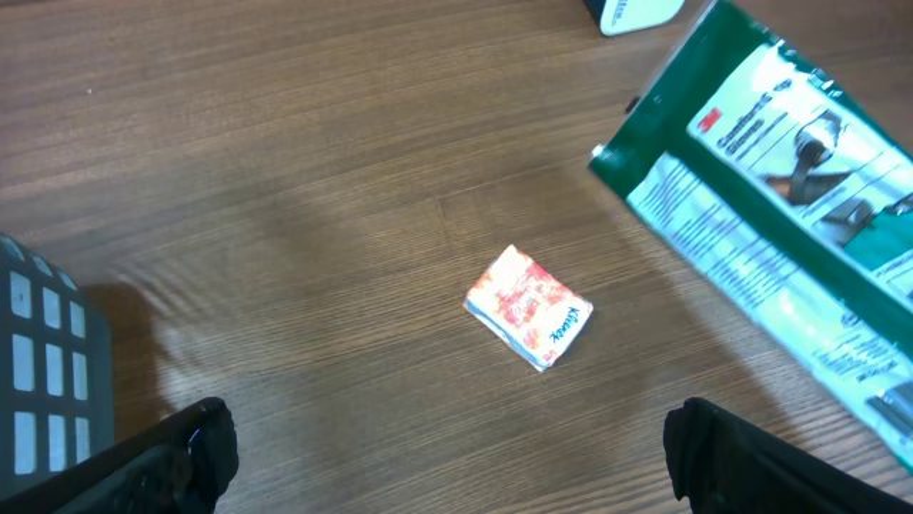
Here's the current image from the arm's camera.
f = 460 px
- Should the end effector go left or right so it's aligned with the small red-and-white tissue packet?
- Right.
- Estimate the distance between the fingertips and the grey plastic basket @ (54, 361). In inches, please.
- 10.4 inches.
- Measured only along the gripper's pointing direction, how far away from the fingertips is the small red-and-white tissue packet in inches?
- 7.8 inches.
